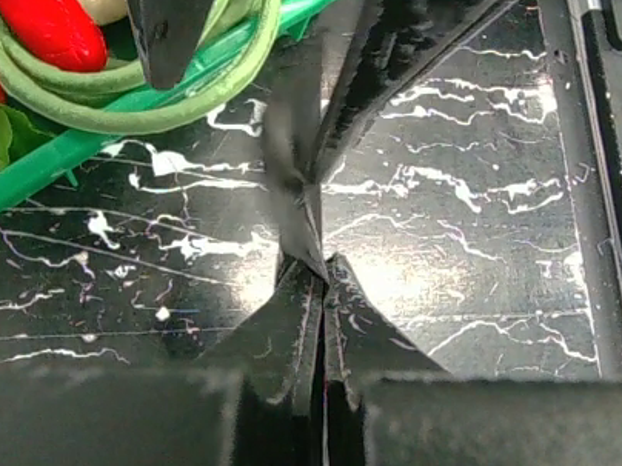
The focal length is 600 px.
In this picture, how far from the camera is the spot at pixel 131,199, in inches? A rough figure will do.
Around 13 in

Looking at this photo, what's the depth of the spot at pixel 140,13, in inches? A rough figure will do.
Around 6 in

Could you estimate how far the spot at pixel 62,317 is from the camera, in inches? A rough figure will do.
Around 12 in

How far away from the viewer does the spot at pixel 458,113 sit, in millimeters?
Around 377 mm

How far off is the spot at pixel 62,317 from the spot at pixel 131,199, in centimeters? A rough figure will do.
Around 7 cm

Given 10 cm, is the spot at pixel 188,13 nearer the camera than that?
No

